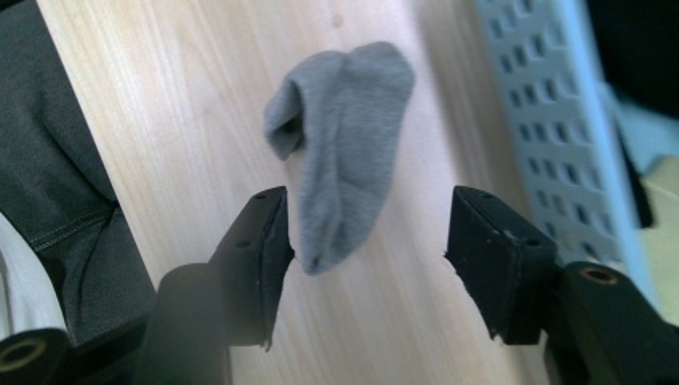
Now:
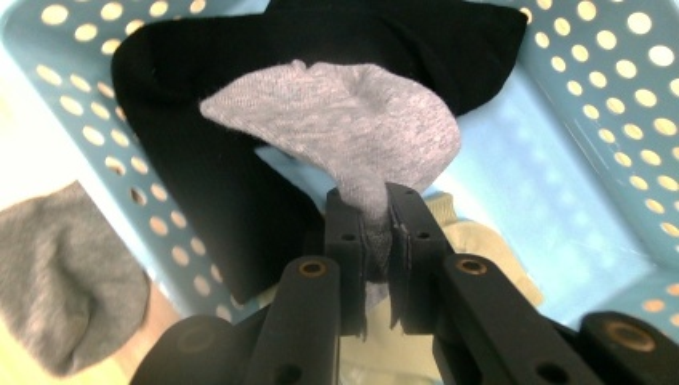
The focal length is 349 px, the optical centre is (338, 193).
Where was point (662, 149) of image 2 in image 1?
out of view
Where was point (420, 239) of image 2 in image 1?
on the gripper
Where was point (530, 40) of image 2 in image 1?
out of view
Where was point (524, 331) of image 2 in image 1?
on the gripper
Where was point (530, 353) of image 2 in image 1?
on the gripper
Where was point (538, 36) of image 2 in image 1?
out of view
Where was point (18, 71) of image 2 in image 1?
out of view
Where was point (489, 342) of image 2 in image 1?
on the gripper
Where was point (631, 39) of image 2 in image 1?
out of view
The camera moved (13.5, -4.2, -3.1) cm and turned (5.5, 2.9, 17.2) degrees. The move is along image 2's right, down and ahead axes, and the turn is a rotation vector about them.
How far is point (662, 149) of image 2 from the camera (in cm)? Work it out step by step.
Same point in image 1: out of view, so can't triangulate
Estimated depth: about 16.2 cm
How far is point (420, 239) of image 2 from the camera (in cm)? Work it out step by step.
Same point in image 1: it moves with the camera, so can't triangulate
Estimated depth: about 7.8 cm
